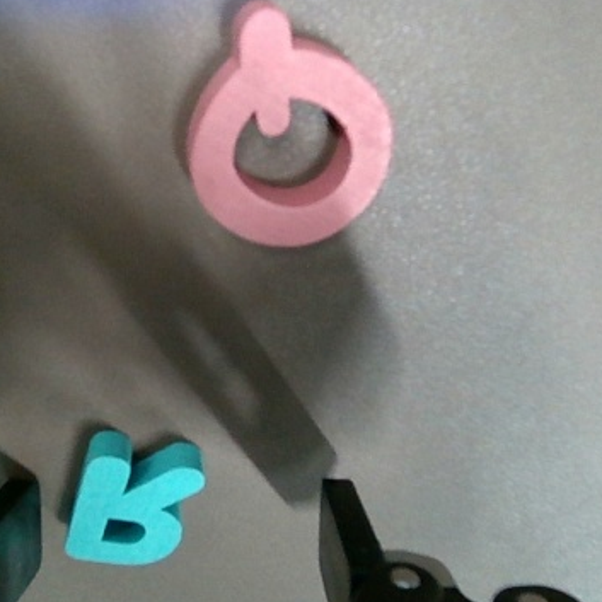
In the wrist camera image, does the pink letter seen at column 290, row 145 need to be moved right or left to be at the teal letter seen at column 132, row 500? left
Does the width of the teal letter seen at column 132, row 500 fall short of 1 centimeter? Write 1 for yes and 0 for no. 0
If the teal letter seen at column 132, row 500 were slid to the pink letter seen at column 290, row 145, which way would it move in the image, down or up? up
